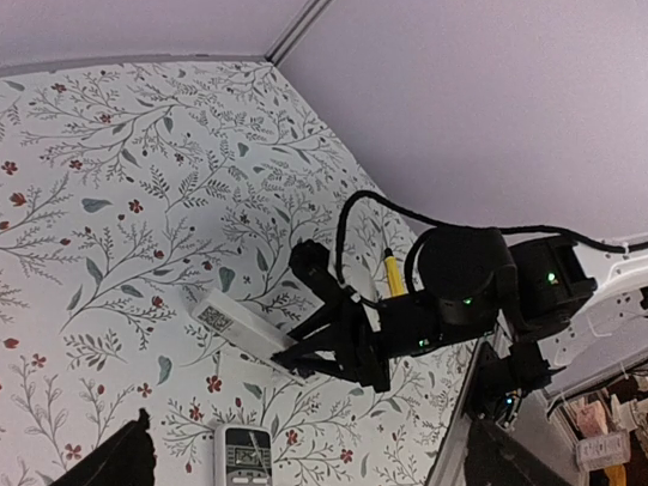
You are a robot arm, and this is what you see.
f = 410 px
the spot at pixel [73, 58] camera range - 17.8 inches
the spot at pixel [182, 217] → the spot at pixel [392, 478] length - 15.3 inches
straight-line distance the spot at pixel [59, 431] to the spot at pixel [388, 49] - 31.6 inches
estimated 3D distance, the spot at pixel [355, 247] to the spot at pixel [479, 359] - 12.6 inches
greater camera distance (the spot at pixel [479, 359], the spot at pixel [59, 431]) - the spot at pixel [479, 359]
